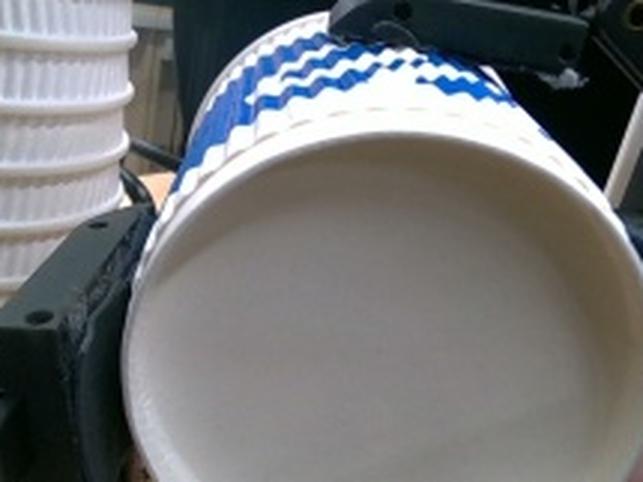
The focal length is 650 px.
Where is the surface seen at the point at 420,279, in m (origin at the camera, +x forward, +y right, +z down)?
(0.080, 0.012, 0.005)

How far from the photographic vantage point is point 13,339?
6.9 centimetres

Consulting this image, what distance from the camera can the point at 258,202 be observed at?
76 mm

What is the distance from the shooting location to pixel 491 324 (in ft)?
0.265

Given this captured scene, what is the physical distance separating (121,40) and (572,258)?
0.457 ft

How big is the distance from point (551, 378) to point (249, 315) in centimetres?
3.9

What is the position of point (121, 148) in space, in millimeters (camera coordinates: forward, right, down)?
(188, -59, -27)

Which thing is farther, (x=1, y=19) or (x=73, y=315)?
(x=1, y=19)

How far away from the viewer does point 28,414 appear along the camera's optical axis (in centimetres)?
7.3

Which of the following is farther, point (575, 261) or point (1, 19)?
point (1, 19)

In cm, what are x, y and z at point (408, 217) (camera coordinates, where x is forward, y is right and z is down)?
(7.8, 1.0, -0.3)

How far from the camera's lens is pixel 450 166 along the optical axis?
0.074 metres

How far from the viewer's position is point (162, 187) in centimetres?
61.0

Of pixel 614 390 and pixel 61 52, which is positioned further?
pixel 61 52

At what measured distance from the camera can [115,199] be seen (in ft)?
0.632

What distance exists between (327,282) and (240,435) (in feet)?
0.077

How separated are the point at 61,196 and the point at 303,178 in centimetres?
11.6

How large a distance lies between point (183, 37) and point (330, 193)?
1.615 meters

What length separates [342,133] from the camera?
72 mm

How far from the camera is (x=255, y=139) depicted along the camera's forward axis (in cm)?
7.8
